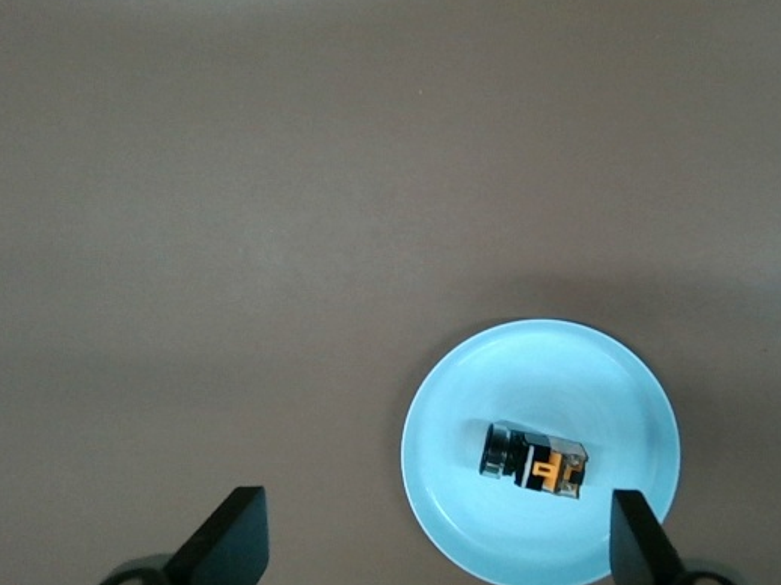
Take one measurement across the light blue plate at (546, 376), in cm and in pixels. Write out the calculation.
True size ~ 18.5 cm
Opposite edges: (442, 551), (634, 354)
Size in pixels = sqrt((634 - 442)**2 + (551 - 354)**2) = 275 px
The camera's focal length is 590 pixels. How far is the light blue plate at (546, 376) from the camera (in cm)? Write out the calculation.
Distance from the camera = focal length * true size / size in pixels = 590 * 18.5 / 275 = 39.7 cm
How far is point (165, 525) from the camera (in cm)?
41.6
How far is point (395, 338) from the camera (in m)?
0.406
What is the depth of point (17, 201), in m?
0.405
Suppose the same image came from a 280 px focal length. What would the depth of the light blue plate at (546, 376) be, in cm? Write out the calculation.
Distance from the camera = focal length * true size / size in pixels = 280 * 18.5 / 275 = 18.8 cm
